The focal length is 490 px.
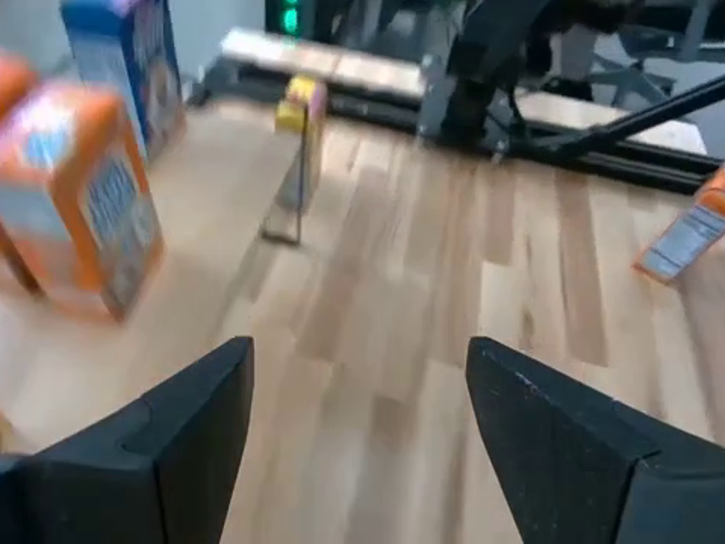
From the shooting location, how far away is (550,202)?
0.653 m

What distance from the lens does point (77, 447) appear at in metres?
0.058

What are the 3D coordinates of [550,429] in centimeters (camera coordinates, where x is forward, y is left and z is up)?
(7.6, -2.8, -2.4)

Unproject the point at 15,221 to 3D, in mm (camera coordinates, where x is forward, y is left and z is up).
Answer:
(226, 170, 25)

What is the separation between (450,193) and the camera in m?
0.639

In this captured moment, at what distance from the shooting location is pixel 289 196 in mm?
587

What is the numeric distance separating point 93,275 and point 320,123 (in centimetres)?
34.5

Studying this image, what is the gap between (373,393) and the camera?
453 millimetres

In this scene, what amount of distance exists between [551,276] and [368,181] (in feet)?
0.811

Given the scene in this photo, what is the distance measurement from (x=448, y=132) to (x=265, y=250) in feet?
1.041

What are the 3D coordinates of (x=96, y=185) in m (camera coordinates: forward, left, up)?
(0.236, 0.134, 0.043)

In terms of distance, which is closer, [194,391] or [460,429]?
[194,391]

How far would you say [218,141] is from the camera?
0.416 m

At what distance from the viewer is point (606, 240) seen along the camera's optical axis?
2.044 ft

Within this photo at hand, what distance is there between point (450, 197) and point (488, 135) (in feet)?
0.408

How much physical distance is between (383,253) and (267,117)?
28.4 cm

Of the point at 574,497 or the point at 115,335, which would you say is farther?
the point at 115,335

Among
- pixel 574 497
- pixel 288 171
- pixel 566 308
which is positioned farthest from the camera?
pixel 566 308

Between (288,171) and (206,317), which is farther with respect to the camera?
(288,171)

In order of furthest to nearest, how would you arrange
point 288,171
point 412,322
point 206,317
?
point 412,322, point 288,171, point 206,317

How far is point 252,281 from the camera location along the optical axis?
1.678ft

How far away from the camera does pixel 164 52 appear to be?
0.361 metres

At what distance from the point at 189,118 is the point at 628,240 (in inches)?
20.87
